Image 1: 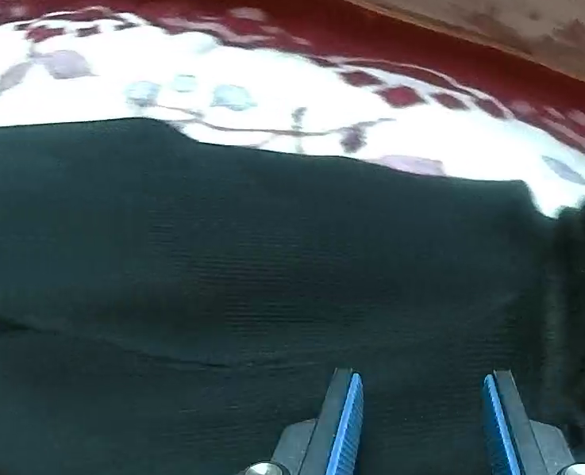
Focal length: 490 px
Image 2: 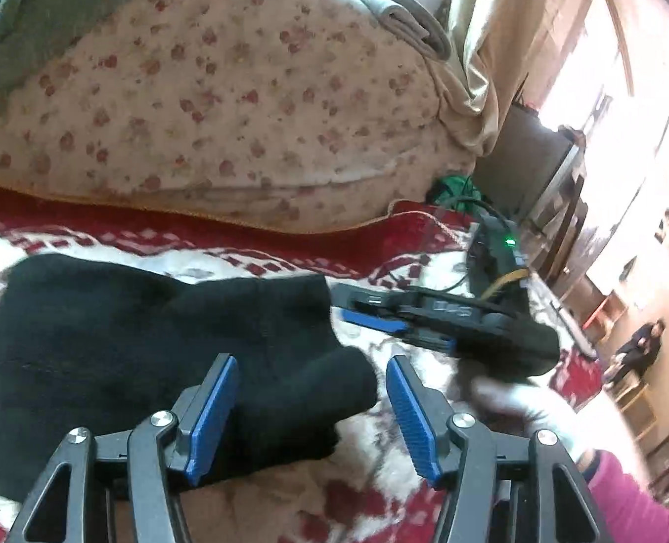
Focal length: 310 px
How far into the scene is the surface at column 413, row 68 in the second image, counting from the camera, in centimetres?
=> 58.0 cm
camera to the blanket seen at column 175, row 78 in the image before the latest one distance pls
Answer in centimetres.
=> 26.3 cm
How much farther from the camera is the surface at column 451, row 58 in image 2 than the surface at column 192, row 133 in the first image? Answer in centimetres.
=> 43.2 cm
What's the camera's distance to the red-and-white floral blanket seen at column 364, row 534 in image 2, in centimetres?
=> 15.5 cm
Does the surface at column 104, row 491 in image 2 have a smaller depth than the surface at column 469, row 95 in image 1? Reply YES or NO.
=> YES
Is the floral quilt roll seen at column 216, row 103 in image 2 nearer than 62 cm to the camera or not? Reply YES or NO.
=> YES
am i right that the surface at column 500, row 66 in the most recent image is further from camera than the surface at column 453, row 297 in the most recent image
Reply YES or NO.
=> YES
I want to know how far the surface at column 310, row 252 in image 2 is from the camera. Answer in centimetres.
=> 51.2 cm
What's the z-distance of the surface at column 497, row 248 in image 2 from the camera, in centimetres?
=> 20.1 cm
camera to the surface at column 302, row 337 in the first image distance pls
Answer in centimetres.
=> 14.6 cm
